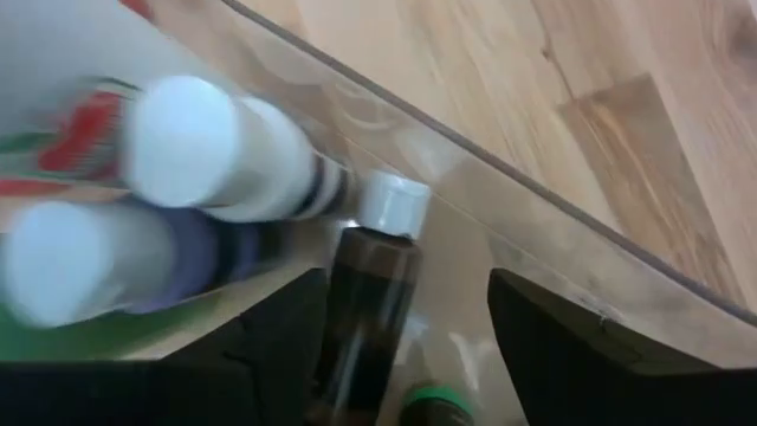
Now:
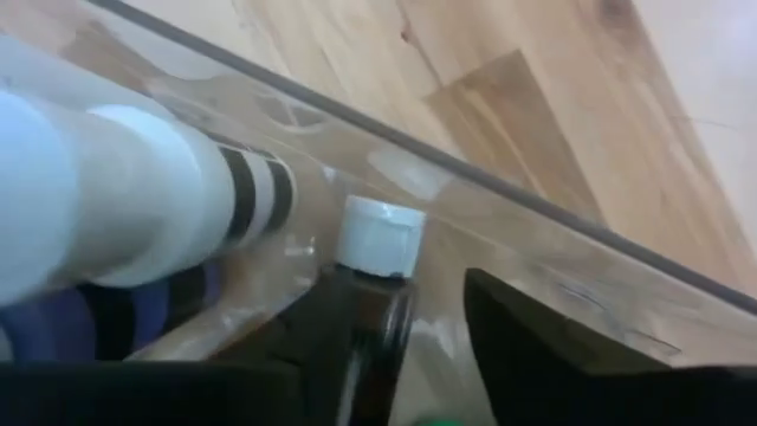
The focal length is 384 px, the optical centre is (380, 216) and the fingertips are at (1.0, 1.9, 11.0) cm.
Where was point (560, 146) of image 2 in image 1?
[679, 160]
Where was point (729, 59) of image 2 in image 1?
out of view
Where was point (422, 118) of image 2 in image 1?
[553, 125]
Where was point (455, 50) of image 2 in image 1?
[589, 68]
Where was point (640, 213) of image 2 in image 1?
[749, 226]
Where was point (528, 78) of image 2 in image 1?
[655, 99]
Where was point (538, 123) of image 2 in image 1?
[660, 139]
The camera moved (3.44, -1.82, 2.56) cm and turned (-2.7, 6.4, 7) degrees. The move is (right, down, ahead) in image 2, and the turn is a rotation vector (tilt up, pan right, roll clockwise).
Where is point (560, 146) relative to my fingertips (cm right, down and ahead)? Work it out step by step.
Match in image 1: (679, 160)
Lens distortion: small
With the camera's turn undone = (679, 160) rotated by (2.7, -6.4, -7) degrees = (609, 115)
Parallax in x = 609 - 560 = 49 px
Pixels from centre = 609 - 380 = 229 px
Depth = (focal length * move right - pixels from centre * move ahead) / parallax = (384 * 3.44 - 229 * 2.56) / 49 = (1320.96 - 586.24) / 49 = 734.72 / 49 = 15.0 cm
Right of the camera = (x - centre x) * depth / focal length = (560 - 380) * 15.0 / 384 = 7.0 cm
Down from the camera = (y - centre y) * depth / focal length = (146 - 216) * 15.0 / 384 = -2.7 cm
From the fingertips = (right, down, depth) - fingertips = (7.0, -2.7, 15.0) - (1.0, 1.9, 11.0) = (6.0, -4.6, 4.0) cm
Would the fingertips close on that exact spot? no
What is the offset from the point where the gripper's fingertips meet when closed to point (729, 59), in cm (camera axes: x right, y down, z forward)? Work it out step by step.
Match in image 1: out of view, so can't triangulate
Estimated depth: about 13.9 cm
Right of the camera: about 12.8 cm
Down from the camera: about -5.7 cm
From the fingertips = (right, down, depth) - fingertips = (12.8, -5.7, 13.9) - (1.0, 1.9, 11.0) = (11.8, -7.6, 2.9) cm
Would the fingertips close on that exact spot? no
